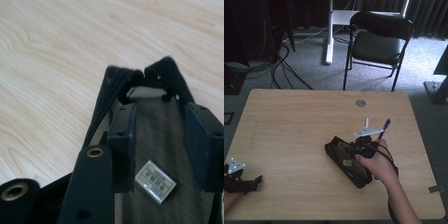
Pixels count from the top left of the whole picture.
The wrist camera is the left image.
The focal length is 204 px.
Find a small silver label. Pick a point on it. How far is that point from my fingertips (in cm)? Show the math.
Where the fingertips would meet: pixel (156, 123), depth ≈ 11.2 cm
Small silver label: pixel (156, 181), depth ≈ 18.2 cm
Ahead = object depth − fingertip depth = 18.2 − 11.2 = 7.0 cm
Right of the fingertips ≈ 0.5 cm
Down from the fingertips ≈ 5.6 cm
Distance = √(ahead² + right² + down²) = √(7.0² + 0.5² + 5.6²) = 9.0 cm
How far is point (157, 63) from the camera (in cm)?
17.8
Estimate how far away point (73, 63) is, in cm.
27.1
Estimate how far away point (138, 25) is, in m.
0.29
